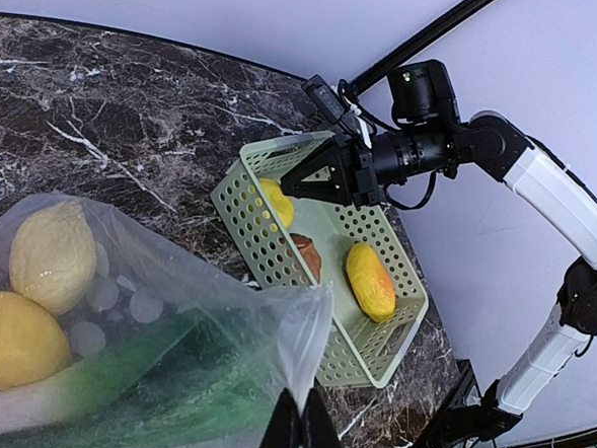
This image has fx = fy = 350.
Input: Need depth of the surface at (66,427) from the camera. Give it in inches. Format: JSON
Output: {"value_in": 6.4}
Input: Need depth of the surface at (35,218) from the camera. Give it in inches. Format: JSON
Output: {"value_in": 7.8}
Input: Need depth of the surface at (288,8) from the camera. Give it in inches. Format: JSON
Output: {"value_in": 20.5}
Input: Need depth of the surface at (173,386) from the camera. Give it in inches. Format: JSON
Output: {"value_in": 8.3}
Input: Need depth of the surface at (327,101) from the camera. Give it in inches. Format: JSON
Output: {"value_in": 13.3}
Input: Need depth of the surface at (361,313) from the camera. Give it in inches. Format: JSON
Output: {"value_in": 19.4}
